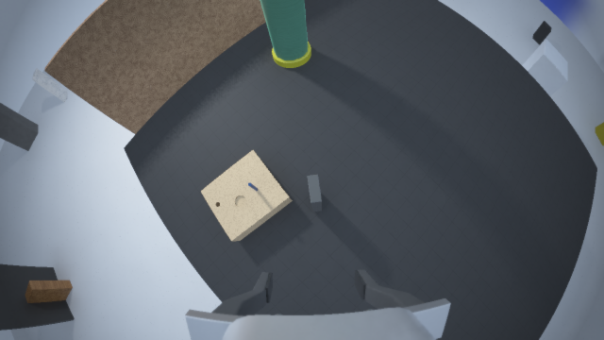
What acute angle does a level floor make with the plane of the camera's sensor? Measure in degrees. 17
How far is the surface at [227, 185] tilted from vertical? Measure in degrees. 90
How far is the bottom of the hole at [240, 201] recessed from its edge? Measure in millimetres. 4
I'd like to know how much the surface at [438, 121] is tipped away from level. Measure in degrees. 0
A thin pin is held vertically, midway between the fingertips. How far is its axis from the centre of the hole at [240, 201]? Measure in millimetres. 153
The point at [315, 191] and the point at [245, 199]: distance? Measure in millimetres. 142
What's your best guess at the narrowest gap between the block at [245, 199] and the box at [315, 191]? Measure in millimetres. 35
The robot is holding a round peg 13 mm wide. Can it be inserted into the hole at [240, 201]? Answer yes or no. Yes.
